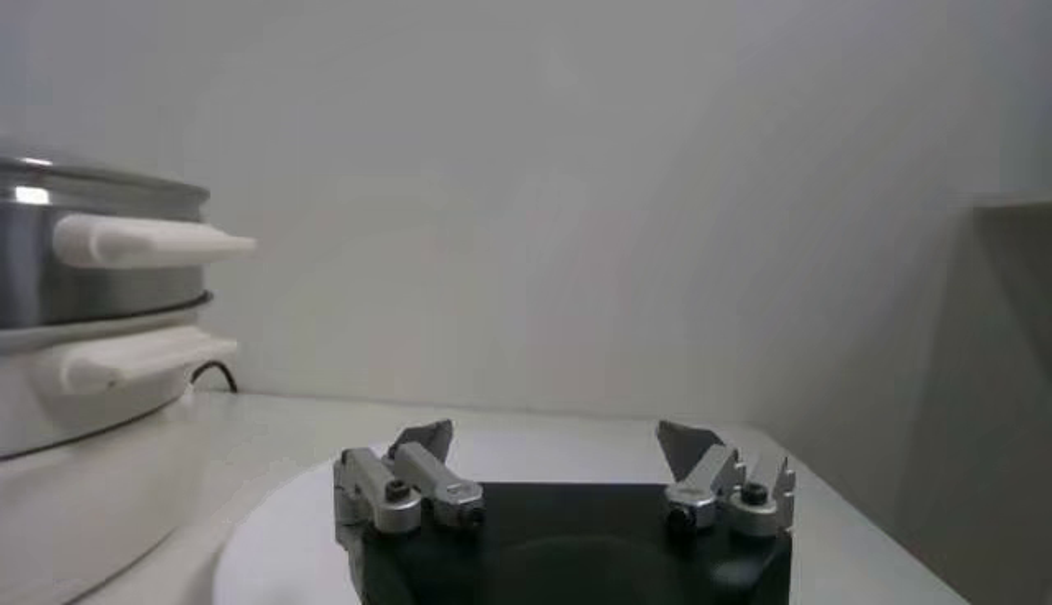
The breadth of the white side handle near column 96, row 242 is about 23 millimeters.
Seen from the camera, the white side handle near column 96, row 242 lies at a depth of 238 millimeters.
